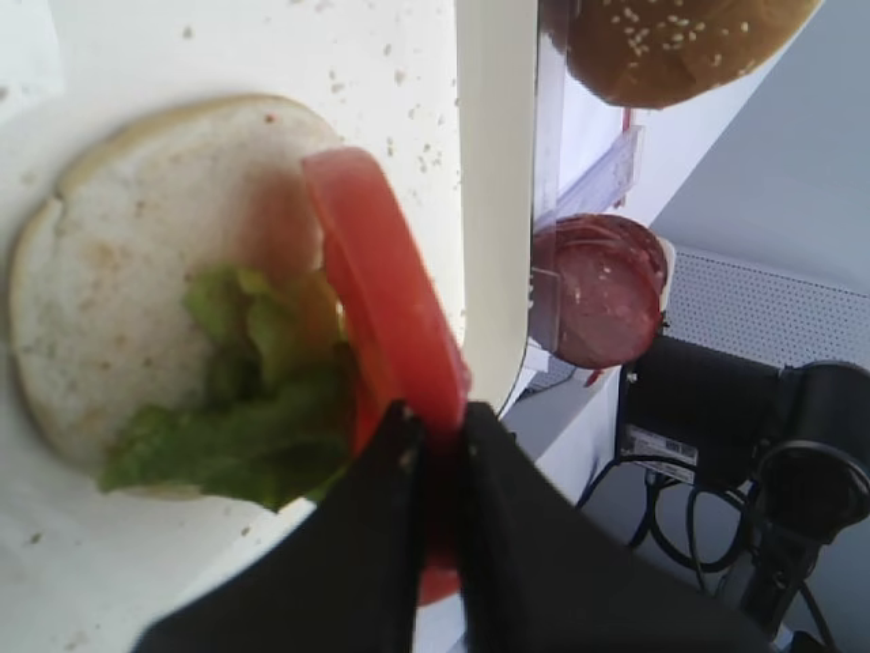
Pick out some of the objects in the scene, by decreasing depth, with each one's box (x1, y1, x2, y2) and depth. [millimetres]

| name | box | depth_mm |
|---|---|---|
| red salami slice | [555, 242, 661, 369] | 261 |
| sesame burger bun | [567, 0, 821, 109] | 210 |
| white cutting board | [0, 0, 465, 653] | 142 |
| green lettuce leaf | [99, 267, 355, 510] | 132 |
| white bread bun | [11, 95, 340, 471] | 118 |

